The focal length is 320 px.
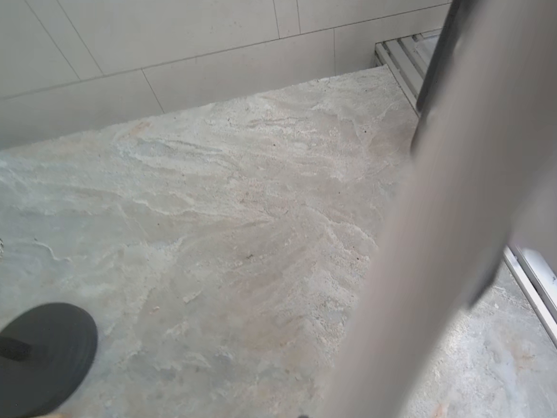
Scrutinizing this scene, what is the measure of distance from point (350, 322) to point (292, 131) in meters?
0.303

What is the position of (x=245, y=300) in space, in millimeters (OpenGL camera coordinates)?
(-35, -99, -368)

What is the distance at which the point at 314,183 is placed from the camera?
0.452 metres

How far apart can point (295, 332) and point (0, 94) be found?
590 mm

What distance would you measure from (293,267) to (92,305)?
0.773 ft

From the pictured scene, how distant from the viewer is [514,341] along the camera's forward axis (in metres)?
0.284

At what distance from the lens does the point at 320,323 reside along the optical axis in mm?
335

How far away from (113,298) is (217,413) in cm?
18.4

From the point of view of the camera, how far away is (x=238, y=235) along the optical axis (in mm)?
423

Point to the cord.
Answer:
[377,338]

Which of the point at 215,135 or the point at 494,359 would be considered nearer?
the point at 494,359

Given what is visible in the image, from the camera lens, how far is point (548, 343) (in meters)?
0.277

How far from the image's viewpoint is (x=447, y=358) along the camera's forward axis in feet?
0.944

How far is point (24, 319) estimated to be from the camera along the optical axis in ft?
1.267

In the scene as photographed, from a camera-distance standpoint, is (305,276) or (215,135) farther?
(215,135)

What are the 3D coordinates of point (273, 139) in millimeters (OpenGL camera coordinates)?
(-5, 98, -519)

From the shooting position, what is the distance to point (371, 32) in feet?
1.969

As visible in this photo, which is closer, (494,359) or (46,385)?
(494,359)
